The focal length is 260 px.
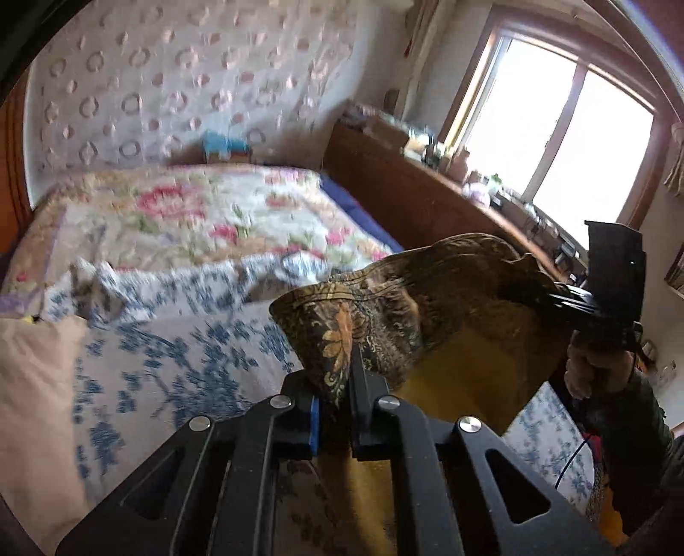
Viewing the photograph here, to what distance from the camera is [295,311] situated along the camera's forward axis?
0.095 metres

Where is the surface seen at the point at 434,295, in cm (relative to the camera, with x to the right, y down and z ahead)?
(6.3, 0.5, 15.9)

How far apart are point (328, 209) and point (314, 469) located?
103.9cm

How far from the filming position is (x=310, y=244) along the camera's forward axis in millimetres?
831

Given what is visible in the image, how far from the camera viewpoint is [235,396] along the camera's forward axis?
6.99 inches

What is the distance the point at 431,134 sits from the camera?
161.2cm

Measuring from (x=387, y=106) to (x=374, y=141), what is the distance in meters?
0.623

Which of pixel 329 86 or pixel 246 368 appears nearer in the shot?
pixel 246 368

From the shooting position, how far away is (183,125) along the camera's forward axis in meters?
1.267

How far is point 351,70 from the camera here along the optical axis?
1548 millimetres

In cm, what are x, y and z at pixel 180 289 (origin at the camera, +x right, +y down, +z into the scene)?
(-35.0, 0.4, 52.6)

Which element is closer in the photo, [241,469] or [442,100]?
[241,469]

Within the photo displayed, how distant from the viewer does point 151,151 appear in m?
1.246

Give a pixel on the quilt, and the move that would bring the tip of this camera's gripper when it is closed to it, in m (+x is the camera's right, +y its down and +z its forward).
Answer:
(205, 214), offset (-0.428, -0.277, 0.650)

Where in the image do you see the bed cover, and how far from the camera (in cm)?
(171,355), 17.9 cm

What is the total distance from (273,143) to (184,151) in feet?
2.171

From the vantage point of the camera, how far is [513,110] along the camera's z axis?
3.874 feet

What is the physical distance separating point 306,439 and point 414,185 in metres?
1.597

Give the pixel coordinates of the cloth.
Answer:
(466, 342)

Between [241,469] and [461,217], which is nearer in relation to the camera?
[241,469]
